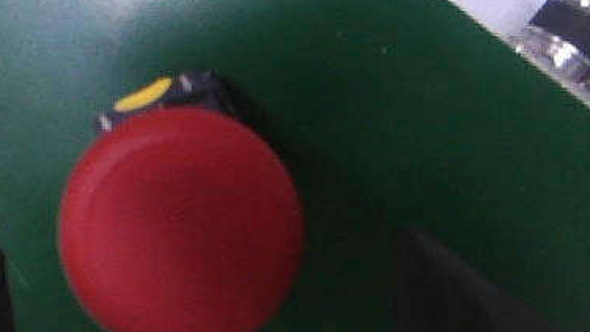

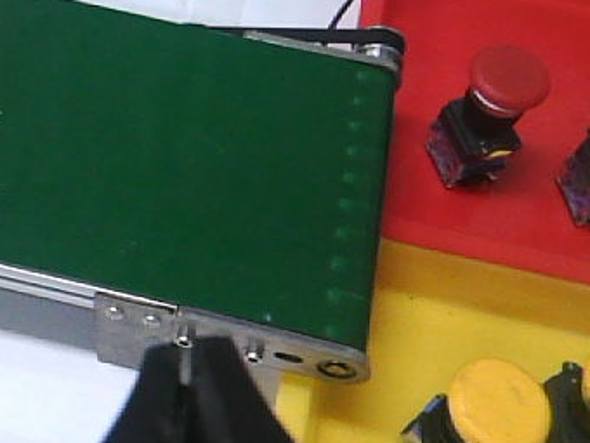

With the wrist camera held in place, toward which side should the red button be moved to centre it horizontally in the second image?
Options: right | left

left

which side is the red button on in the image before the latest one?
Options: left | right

left

